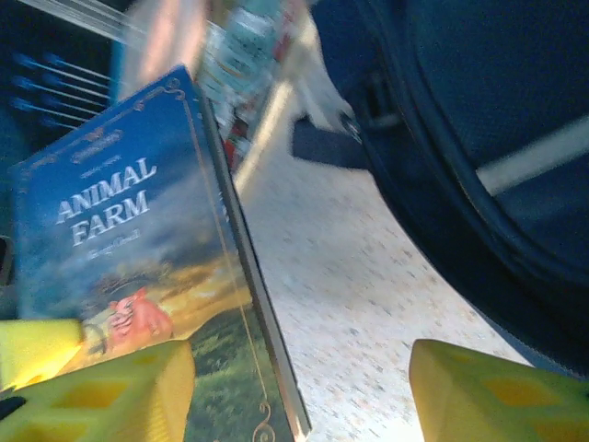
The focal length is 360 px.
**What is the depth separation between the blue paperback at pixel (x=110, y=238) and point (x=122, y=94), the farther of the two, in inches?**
approximately 16.8 inches

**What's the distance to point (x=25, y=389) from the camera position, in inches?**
approximately 2.6 inches

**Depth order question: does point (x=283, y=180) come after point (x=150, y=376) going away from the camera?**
yes

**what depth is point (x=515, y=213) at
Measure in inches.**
approximately 5.1 inches

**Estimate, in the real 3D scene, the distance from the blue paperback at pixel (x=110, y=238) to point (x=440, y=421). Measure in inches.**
approximately 7.3 inches

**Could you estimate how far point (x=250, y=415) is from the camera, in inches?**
approximately 5.9 inches

